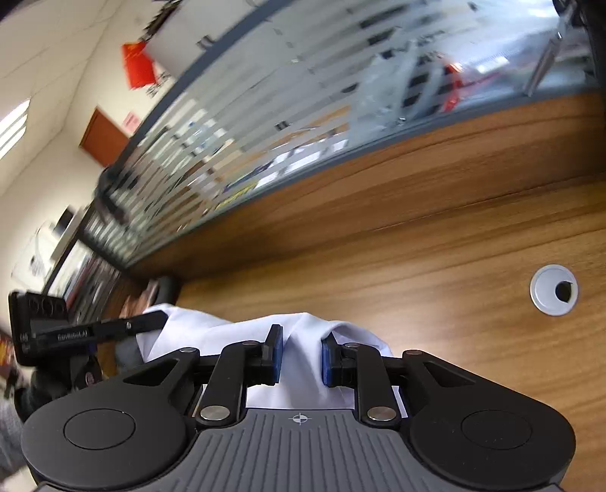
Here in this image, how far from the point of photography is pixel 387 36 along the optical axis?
0.685ft

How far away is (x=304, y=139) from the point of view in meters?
0.339

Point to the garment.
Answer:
[211, 333]

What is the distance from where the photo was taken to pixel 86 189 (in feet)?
9.907

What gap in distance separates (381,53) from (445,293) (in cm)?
28.1

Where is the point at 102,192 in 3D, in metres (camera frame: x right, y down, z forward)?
(-0.411, -0.145, 0.477)

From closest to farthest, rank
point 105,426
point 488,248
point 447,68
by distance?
point 105,426 → point 447,68 → point 488,248

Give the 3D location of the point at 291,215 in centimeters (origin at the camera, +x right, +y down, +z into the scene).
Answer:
(-1.1, -7.2, 44.9)

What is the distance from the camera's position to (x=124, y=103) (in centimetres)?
238.9

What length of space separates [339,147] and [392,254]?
165mm

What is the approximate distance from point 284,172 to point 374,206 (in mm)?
137

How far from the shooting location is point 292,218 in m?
0.453

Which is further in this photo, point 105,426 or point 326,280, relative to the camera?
point 326,280

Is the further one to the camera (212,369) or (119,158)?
(119,158)

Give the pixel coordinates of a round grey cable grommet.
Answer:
[553, 289]

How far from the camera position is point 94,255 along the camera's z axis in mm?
754

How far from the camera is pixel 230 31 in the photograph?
0.762 ft

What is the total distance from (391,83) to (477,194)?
0.190 metres

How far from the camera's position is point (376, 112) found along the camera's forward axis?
28.6 cm
